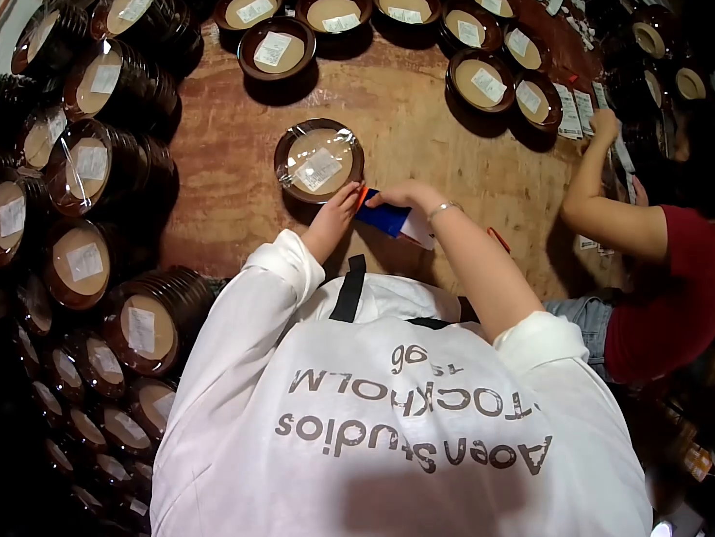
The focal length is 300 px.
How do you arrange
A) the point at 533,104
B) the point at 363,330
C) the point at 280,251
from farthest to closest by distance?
the point at 533,104 > the point at 280,251 > the point at 363,330

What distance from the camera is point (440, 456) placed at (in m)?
0.162

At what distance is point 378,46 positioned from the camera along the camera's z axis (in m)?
0.498

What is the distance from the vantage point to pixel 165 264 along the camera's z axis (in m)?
0.540

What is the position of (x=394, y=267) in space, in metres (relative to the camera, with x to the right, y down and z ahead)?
(0.073, -0.003, 0.585)

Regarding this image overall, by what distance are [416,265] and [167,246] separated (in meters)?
0.517

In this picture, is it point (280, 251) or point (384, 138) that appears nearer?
point (280, 251)

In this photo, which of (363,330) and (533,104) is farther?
(533,104)

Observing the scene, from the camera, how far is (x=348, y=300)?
0.428 meters

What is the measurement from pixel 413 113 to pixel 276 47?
0.989ft

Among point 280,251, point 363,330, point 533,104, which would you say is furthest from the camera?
point 533,104

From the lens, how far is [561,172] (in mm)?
579

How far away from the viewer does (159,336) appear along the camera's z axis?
0.374 metres

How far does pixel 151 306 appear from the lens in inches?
14.52

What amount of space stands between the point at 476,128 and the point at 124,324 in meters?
0.750

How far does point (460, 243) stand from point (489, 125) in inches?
15.57

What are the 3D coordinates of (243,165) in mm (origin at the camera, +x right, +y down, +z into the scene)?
(-215, -198, 519)

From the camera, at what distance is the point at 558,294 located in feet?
2.086

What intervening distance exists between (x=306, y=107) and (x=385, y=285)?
1.211ft

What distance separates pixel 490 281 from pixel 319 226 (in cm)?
25.6

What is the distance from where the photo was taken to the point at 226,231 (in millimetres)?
535

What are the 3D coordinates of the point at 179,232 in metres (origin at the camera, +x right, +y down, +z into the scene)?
(-0.357, -0.076, 0.523)
